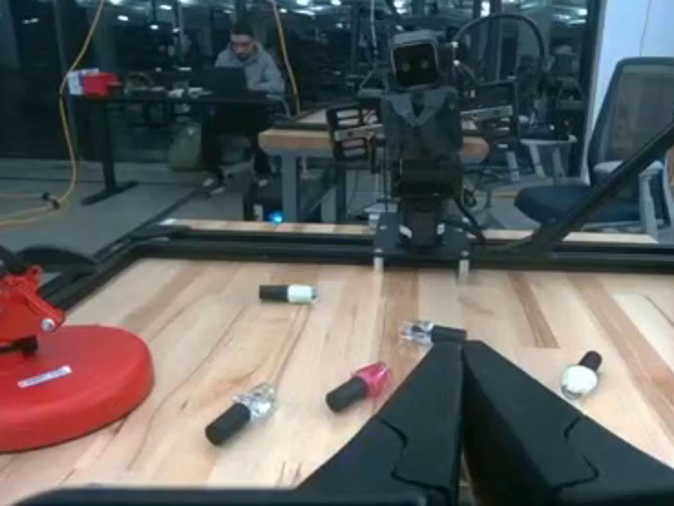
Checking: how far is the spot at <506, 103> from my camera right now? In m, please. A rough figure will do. The range from the camera to the spot at <506, 103> is 0.56 m.
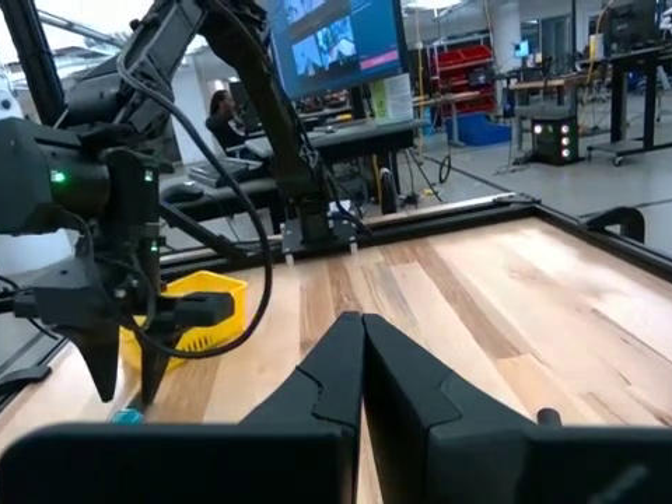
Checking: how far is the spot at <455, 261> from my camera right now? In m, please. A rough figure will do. The range from the camera to the spot at <455, 261> is 0.65 m.
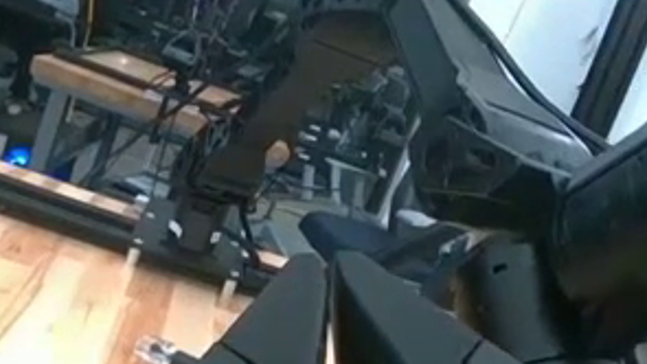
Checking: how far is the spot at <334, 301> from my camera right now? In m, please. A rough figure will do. The range from the camera to the spot at <334, 301> is 0.09 m.
